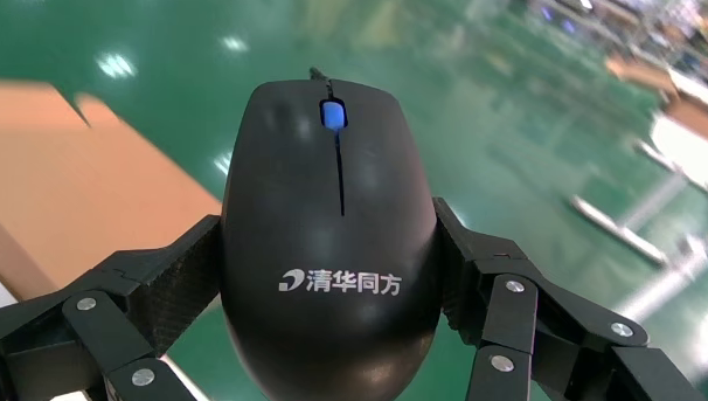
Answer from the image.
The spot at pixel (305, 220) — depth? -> 12.3 cm.
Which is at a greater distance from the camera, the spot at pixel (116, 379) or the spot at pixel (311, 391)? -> The spot at pixel (311, 391).
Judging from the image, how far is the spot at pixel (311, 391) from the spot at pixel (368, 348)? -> 1.7 cm.
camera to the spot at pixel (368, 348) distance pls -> 11.8 cm.
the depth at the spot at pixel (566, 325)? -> 11.3 cm.
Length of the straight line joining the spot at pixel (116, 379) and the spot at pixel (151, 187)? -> 39.4 cm.
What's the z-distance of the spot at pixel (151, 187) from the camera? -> 44.4 cm.
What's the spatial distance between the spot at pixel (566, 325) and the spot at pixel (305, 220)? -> 6.2 cm.
